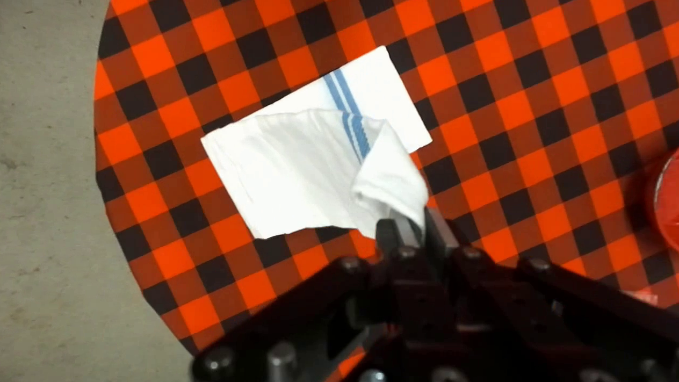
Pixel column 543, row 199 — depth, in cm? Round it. 53
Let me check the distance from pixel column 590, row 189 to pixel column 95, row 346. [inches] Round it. 55
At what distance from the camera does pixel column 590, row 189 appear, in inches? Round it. 21
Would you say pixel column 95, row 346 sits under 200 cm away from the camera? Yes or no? yes
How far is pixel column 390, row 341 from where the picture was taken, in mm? 95
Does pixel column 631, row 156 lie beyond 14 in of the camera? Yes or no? yes
